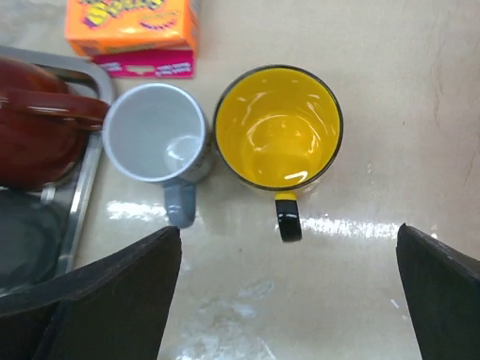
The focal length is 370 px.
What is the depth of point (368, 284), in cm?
31.9
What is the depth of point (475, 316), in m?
0.09
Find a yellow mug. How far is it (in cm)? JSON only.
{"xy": [278, 116], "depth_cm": 32.8}
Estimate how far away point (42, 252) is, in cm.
30.4
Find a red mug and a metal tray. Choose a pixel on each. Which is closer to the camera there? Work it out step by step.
Red mug: at (37, 125), depth ≈ 28.7 cm
Metal tray: at (86, 78), depth ≈ 34.0 cm
Depths: 28.7 < 34.0
Closer to the camera: red mug
